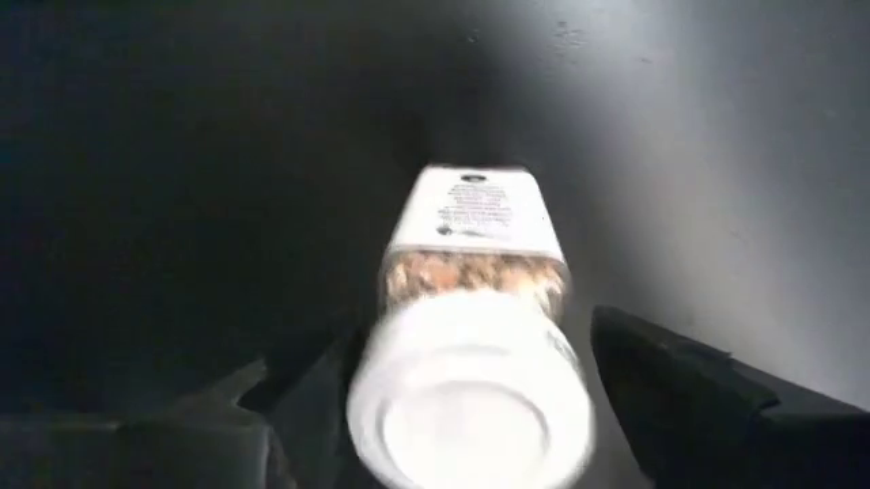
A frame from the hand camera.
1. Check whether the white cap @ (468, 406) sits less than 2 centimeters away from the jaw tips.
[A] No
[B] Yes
A
